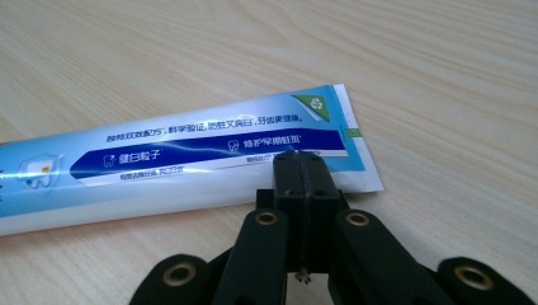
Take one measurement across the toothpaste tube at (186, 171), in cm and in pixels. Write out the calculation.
True span ≈ 4.2 cm
Endpoints: (180, 114), (191, 209)
Span in pixels = √((191 - 180)² + (209 - 114)²) = 96 px
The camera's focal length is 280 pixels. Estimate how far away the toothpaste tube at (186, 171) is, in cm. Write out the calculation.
Distance = focal length · true span / span in pixels = 280 · 4.2 / 96 = 12.2 cm
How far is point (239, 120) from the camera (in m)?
0.12
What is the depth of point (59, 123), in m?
0.16
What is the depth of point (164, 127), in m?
0.12
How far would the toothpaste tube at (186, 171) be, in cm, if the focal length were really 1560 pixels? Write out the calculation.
Distance = focal length · true span / span in pixels = 1560 · 4.2 / 96 = 68.2 cm
